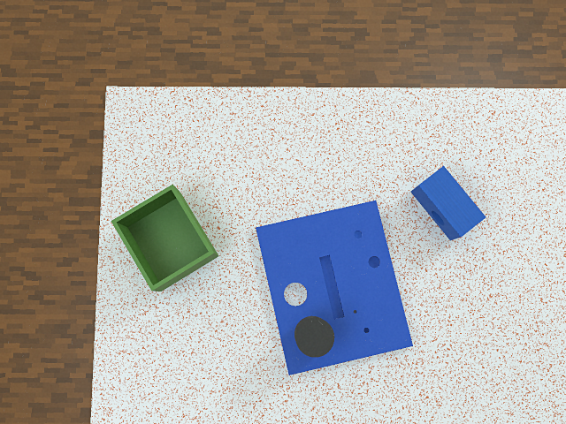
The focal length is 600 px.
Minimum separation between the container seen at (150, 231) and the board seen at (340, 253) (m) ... 0.05
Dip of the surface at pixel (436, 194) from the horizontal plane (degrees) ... 0
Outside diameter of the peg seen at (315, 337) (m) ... 0.04
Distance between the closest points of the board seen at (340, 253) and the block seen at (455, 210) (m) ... 0.05
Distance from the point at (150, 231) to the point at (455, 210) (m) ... 0.36
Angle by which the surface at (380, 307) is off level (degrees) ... 0
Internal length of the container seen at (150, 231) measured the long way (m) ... 0.08
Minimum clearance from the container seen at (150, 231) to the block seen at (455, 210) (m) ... 0.25
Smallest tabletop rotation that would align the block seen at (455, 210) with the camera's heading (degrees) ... 39
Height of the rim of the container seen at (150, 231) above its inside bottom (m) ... 0.05
